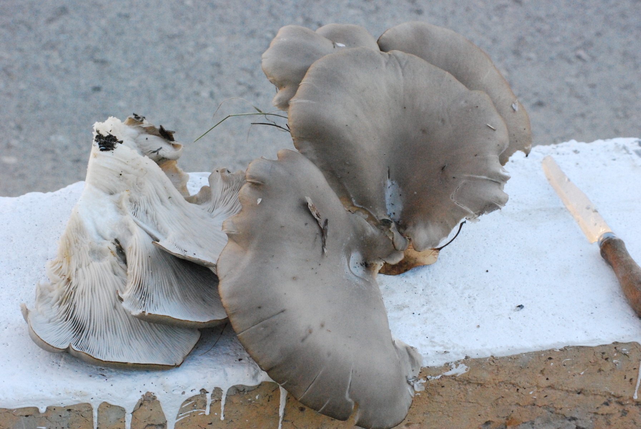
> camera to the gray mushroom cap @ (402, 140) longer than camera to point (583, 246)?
no
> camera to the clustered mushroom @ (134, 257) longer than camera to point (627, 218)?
no
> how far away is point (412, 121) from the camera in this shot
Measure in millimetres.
around 697 millimetres
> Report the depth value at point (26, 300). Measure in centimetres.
around 75.2 centimetres
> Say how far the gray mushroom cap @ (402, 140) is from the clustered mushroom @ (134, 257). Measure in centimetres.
around 23.7 centimetres
